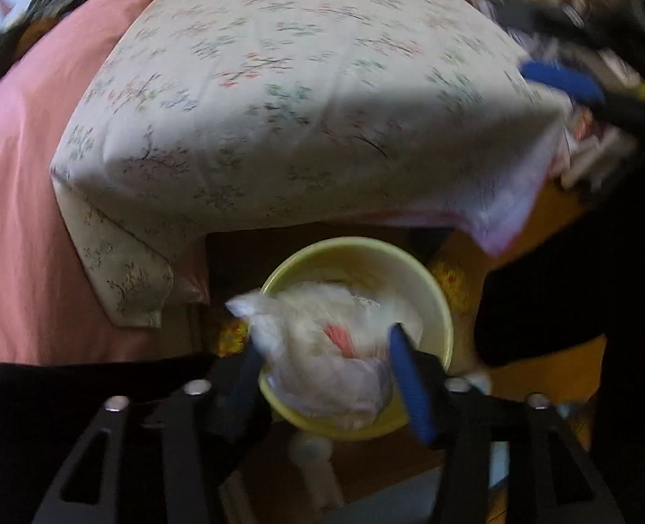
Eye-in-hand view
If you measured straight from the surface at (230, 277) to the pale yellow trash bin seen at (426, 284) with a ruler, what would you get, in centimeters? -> It comes to 35.5 centimeters.
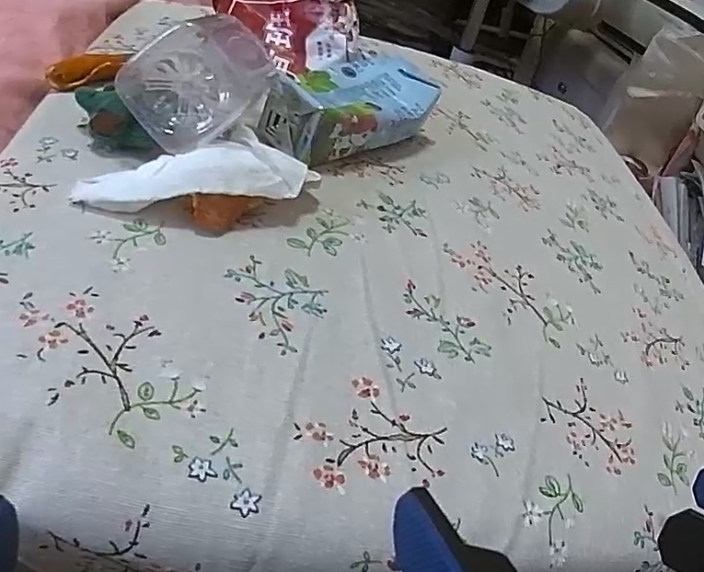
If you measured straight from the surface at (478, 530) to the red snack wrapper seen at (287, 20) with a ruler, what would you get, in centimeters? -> It comes to 36.9 centimeters.
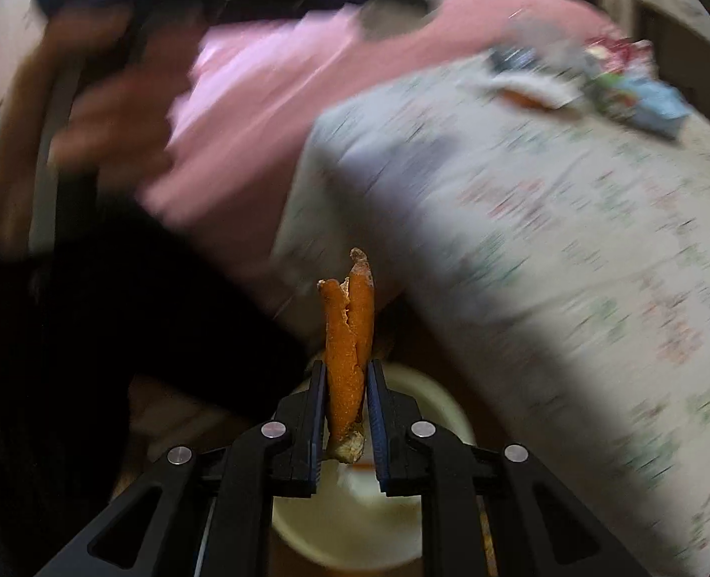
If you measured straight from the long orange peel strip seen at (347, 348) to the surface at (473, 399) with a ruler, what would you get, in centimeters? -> It comes to 46.0 centimeters.
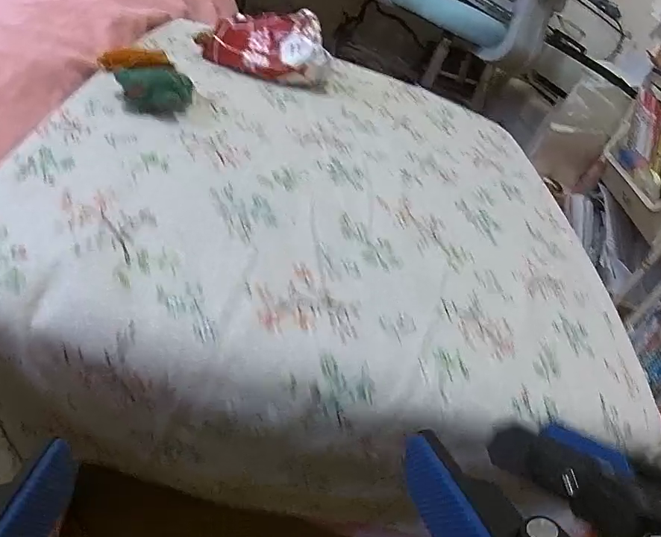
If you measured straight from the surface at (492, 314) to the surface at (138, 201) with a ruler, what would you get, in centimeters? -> It comes to 22.8 centimeters.
